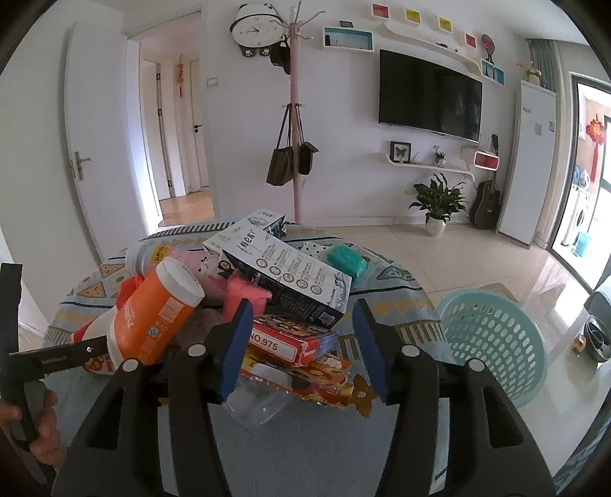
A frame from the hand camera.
[request] I'd like the distance from the camera to the spot at pixel (173, 181).
[reply] 287 centimetres.
[request] How far is it from the spot at pixel (309, 224) over to the spot at pixel (332, 200)?
[reply] 29 centimetres.
[request] Say which is nearer to the lens: the spot at pixel (356, 116) or the spot at pixel (332, 200).
[reply] The spot at pixel (356, 116).
[request] How far away from the viewer does the spot at pixel (309, 224) sit?
[reply] 197 centimetres.
[request] In the actual world, the spot at pixel (173, 181) is how far from the spot at pixel (325, 47)?
[reply] 265 centimetres.
[request] Tell me by how much the spot at pixel (325, 47) is farther from the camera than the spot at pixel (384, 411).
[reply] 104 centimetres.
